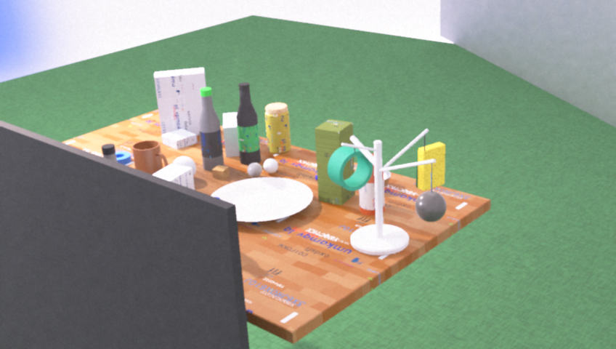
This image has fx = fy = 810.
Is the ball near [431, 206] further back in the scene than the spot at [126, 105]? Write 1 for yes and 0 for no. 0
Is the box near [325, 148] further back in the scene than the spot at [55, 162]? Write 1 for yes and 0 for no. 1
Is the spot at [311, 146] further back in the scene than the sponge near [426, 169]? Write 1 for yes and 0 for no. 1
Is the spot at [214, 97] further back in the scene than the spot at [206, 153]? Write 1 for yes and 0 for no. 1
